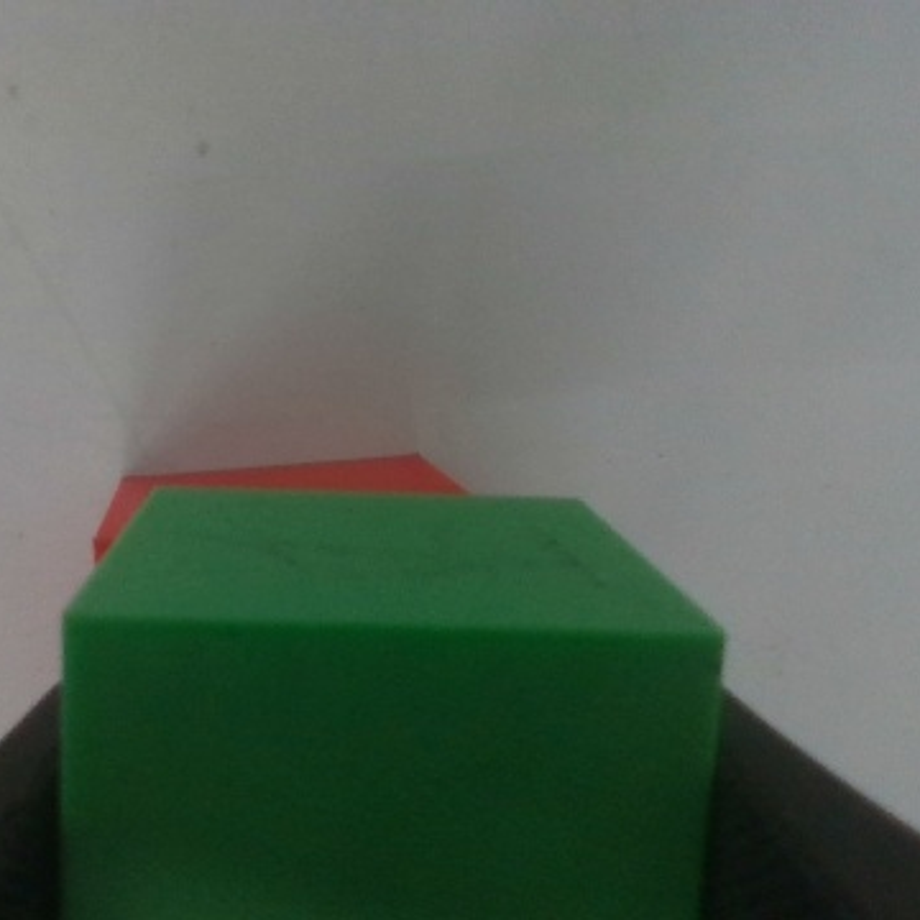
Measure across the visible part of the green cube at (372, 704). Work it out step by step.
Actual size ~ 5.6 cm
Endpoints: (65, 704), (721, 704)
Size in the image = 721 - 65 = 656 px
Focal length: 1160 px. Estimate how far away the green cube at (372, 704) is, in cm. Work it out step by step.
Depth = focal length * actual size / size in the image = 1160 * 5.6 / 656 = 9.9 cm
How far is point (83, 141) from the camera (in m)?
0.181
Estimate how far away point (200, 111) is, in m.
0.183
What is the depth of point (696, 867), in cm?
9.7
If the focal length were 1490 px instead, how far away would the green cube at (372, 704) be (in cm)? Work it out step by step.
Depth = focal length * actual size / size in the image = 1490 * 5.6 / 656 = 12.7 cm
